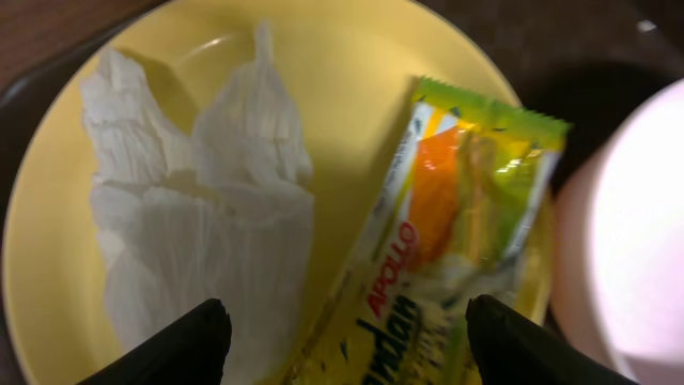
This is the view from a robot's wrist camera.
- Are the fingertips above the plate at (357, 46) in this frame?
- No.
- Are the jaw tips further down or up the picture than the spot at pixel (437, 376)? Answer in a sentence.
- The jaw tips are further up in the picture.
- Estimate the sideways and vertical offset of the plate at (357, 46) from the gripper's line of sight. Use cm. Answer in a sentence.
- The offset is 0.6 centimetres right and 6.4 centimetres up.
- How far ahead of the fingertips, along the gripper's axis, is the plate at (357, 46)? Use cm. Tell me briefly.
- Close to 8.4 centimetres.
